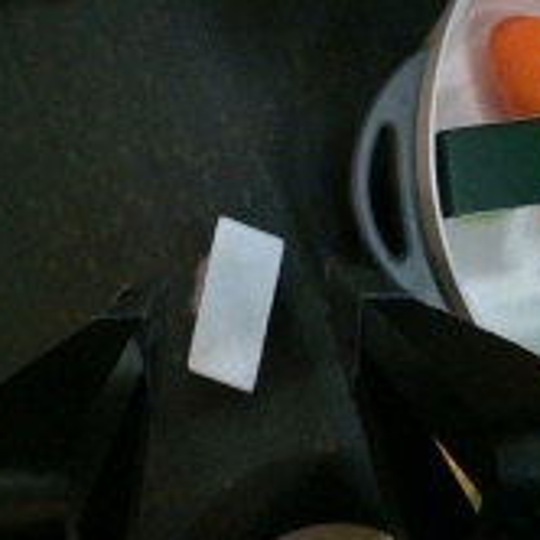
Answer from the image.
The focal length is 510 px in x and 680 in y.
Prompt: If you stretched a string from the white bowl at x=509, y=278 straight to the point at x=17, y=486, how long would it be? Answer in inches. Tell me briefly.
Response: I get 7.1 in.

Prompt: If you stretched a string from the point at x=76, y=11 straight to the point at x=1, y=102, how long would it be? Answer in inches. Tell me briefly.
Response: I get 1.5 in.

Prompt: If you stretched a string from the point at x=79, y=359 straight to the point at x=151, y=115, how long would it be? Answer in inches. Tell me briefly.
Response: I get 4.3 in.

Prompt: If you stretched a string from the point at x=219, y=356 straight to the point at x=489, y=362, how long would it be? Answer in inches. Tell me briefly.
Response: I get 3.4 in.

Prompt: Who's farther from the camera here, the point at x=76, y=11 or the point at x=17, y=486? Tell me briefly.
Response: The point at x=76, y=11 is farther.

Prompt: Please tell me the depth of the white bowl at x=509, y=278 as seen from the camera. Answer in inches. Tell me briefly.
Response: I'd estimate 7.9 in.

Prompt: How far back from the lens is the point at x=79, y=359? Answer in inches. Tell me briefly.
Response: It's roughly 3.7 in from the lens.

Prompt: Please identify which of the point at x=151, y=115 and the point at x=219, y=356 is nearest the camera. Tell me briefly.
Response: The point at x=219, y=356 is in front.

